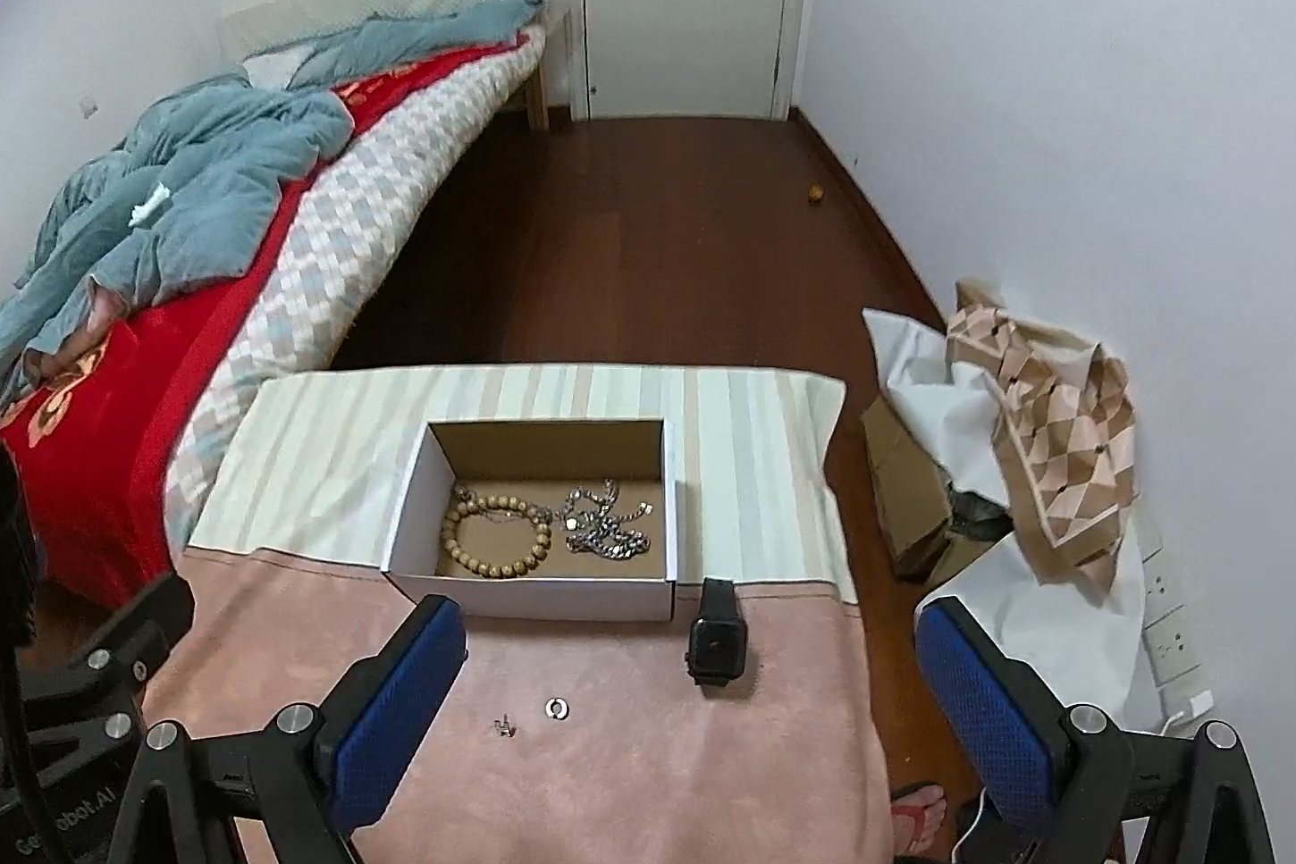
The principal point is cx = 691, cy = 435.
Q: Where is the black smartwatch located with respect to the camera? Answer as x, y, z in cm, with axes x right, y down, z forward.
A: (1.7, 11.4, 30.5)
